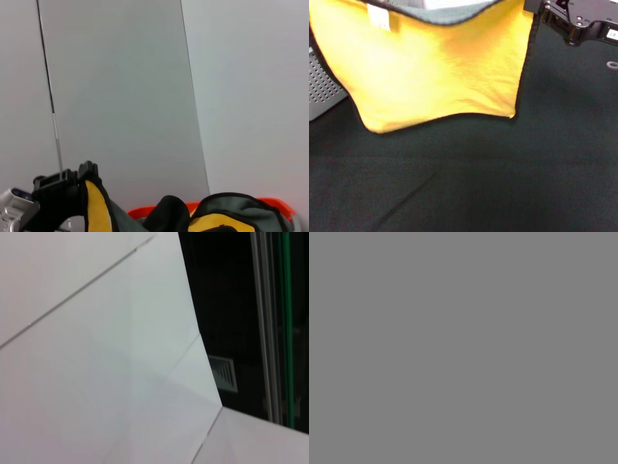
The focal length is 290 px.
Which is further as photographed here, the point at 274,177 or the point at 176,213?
the point at 274,177

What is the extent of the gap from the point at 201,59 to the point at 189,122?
178mm

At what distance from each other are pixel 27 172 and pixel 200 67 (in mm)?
513

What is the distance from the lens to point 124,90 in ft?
2.525

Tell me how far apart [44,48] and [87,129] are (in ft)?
0.733

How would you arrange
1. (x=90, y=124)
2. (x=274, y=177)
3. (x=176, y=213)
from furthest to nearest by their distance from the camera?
(x=90, y=124) > (x=274, y=177) > (x=176, y=213)

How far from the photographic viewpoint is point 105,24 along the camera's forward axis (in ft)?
2.518

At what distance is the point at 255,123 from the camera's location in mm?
667

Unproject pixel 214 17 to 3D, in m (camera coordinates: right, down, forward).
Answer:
(0.143, -0.252, 0.745)

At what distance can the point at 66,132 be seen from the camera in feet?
2.348

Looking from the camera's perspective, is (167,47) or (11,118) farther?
(167,47)

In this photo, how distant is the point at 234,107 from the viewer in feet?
2.348

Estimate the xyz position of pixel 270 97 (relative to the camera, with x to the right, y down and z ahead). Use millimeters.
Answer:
(240, -41, 626)

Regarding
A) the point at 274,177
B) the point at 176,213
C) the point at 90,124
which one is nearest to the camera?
the point at 176,213

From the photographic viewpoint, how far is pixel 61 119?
715 millimetres

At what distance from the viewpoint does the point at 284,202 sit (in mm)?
619

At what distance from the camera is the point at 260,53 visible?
63.6 centimetres

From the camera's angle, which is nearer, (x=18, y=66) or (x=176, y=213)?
(x=176, y=213)

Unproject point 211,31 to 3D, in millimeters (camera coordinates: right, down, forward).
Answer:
(139, -221, 757)

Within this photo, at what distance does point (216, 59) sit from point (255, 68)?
129 millimetres

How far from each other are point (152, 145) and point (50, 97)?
0.286m

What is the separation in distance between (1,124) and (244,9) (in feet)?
2.001

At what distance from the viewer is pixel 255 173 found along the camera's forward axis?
2.246 feet
